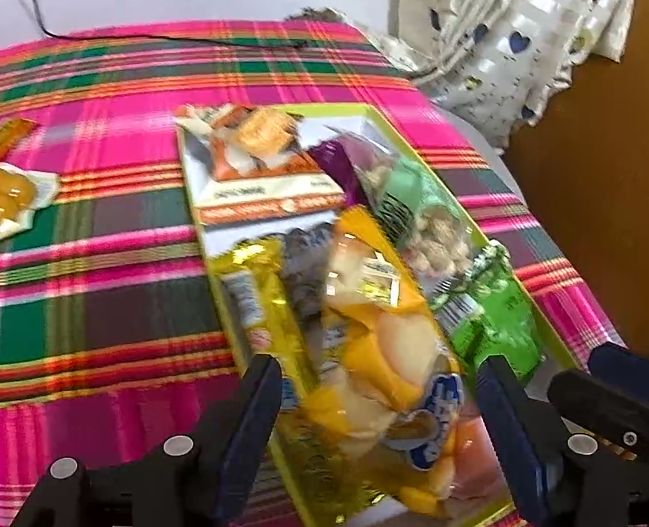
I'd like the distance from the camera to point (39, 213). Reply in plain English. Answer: Point (39, 213) appears at a camera distance of 22.5 centimetres.
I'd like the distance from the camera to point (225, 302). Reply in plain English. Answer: Point (225, 302) appears at a camera distance of 18.0 centimetres.
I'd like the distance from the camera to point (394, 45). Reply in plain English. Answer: Point (394, 45) appears at a camera distance of 70.8 centimetres.
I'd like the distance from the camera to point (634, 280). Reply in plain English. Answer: Point (634, 280) appears at a camera distance of 75.3 centimetres.
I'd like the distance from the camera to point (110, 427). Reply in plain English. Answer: Point (110, 427) appears at a camera distance of 15.9 centimetres.
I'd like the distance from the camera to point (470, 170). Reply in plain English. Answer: Point (470, 170) appears at a camera distance of 34.1 centimetres.
